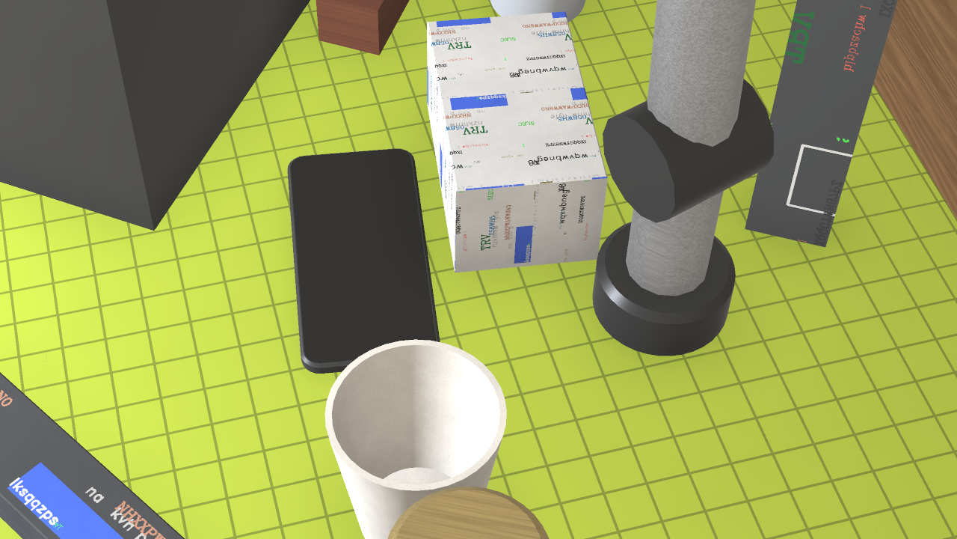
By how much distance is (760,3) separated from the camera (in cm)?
100.7

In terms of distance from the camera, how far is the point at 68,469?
74.2 centimetres

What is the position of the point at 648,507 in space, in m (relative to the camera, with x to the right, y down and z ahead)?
(0.082, 0.115, 0.774)

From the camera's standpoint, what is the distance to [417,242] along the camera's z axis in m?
0.87

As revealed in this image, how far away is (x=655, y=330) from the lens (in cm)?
81.1

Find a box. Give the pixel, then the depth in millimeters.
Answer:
(514, 142), 834 millimeters

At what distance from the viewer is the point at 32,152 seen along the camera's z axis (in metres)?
0.86

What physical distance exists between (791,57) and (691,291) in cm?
12.7

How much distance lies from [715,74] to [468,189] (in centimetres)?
16.4

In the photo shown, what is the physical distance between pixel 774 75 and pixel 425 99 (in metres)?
0.21

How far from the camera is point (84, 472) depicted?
74.1cm

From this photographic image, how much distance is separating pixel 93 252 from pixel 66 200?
40 mm

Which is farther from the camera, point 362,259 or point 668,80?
point 362,259

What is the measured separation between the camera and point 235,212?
2.913 feet

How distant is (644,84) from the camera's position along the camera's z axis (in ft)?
3.15

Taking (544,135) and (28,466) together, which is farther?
(544,135)

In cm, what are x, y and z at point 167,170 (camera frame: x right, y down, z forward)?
(-16.9, -5.4, 87.1)

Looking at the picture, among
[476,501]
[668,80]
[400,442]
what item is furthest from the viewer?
[400,442]
